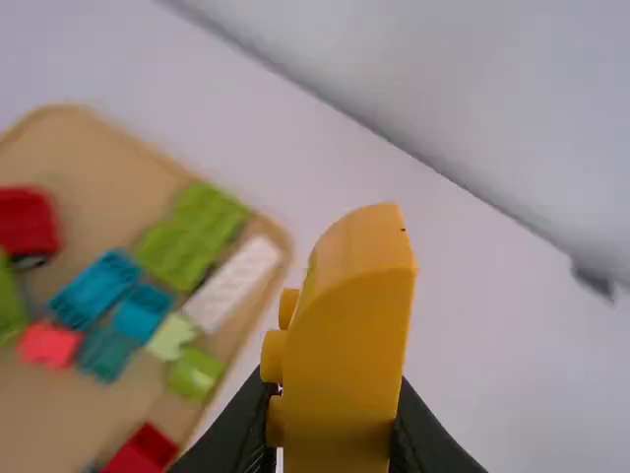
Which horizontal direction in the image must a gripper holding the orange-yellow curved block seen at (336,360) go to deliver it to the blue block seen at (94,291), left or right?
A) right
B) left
B
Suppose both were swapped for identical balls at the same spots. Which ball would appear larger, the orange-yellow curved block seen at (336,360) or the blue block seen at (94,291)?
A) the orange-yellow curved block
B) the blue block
A
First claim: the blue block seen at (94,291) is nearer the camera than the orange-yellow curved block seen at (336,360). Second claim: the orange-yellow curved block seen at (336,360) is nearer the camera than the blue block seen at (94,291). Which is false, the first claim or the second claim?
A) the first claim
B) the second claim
A
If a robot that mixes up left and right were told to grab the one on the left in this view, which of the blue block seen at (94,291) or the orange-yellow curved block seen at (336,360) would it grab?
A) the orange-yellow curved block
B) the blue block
A
